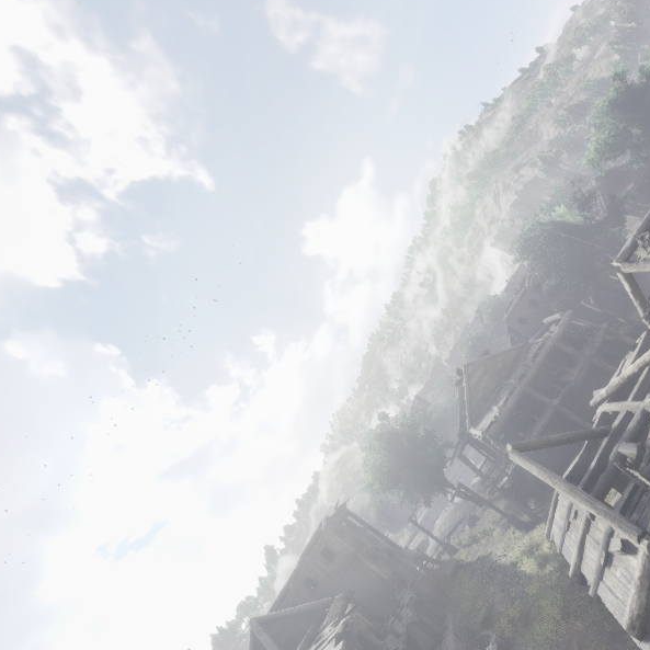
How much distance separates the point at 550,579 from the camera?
17.9 metres

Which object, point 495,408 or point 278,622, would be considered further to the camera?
point 495,408

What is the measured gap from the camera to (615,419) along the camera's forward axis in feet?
56.6

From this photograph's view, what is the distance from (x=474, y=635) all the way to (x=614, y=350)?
2274 centimetres

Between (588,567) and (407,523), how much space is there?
242 ft

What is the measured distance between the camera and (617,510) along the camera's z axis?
1177 cm

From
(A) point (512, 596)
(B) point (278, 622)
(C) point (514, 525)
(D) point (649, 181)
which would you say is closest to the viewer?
(A) point (512, 596)

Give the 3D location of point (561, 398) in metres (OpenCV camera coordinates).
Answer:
(16.62, 5.13, 24.94)

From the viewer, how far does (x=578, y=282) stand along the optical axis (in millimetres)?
31450

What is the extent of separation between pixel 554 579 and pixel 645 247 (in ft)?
52.4

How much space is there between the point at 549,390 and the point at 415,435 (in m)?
12.8

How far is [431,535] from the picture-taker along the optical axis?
3372 cm

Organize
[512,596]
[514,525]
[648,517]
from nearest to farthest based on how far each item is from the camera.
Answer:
1. [648,517]
2. [512,596]
3. [514,525]

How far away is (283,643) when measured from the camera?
68.3 ft

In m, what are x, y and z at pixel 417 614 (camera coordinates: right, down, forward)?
(4.74, 14.83, 18.43)

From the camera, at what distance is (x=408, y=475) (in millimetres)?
36624

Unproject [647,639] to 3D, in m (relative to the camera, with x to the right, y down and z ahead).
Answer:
(8.22, 8.01, 9.24)

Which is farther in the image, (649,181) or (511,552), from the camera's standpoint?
(649,181)

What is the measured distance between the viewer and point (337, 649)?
510 inches

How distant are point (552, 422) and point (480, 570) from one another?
11692mm

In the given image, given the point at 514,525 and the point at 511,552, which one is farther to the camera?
the point at 514,525

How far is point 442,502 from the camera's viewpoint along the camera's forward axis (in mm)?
64832

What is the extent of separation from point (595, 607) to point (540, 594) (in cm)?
366
